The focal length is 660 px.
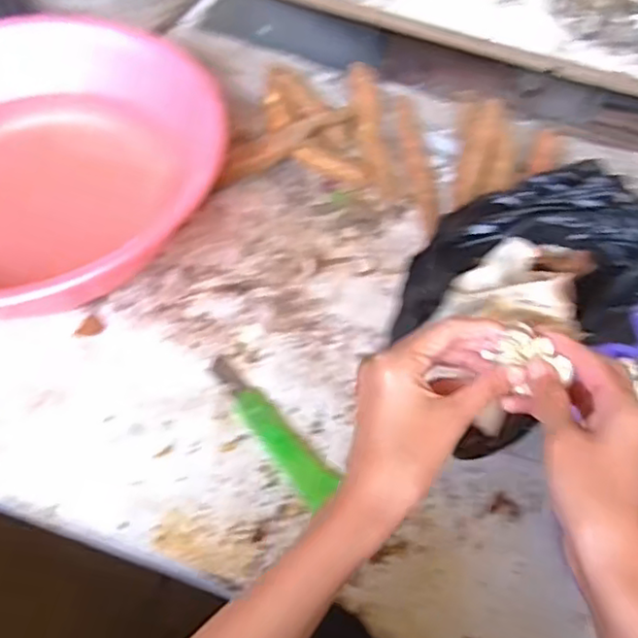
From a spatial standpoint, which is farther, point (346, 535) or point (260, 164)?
point (260, 164)

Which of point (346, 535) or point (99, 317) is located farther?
point (99, 317)

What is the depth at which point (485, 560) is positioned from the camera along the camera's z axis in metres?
0.545

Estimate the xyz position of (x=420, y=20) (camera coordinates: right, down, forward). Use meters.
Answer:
(0.150, -0.429, 0.917)

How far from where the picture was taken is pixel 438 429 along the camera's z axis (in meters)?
0.340

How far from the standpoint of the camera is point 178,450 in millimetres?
611

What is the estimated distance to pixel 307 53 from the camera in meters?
1.329

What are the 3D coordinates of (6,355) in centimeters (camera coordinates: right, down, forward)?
(-30.0, 3.4, 67.3)

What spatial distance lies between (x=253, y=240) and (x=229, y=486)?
11.08 inches

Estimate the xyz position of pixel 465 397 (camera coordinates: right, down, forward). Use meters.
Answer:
(0.080, 0.041, 0.350)

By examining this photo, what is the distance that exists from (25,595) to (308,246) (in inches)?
34.64

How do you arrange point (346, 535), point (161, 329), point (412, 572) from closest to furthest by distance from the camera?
point (346, 535) < point (412, 572) < point (161, 329)

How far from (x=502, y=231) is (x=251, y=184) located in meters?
0.317

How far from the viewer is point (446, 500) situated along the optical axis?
1.884ft

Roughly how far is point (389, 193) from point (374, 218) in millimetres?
42

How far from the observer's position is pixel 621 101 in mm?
1455

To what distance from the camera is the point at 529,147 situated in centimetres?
74.8

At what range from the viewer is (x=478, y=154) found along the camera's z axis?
2.438 ft

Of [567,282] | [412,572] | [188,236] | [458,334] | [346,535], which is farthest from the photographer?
[188,236]

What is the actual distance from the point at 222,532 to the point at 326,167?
0.431 m

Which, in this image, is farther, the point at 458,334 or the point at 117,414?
the point at 117,414

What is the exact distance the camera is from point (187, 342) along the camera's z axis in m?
0.670

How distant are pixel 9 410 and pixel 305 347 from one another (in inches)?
10.96
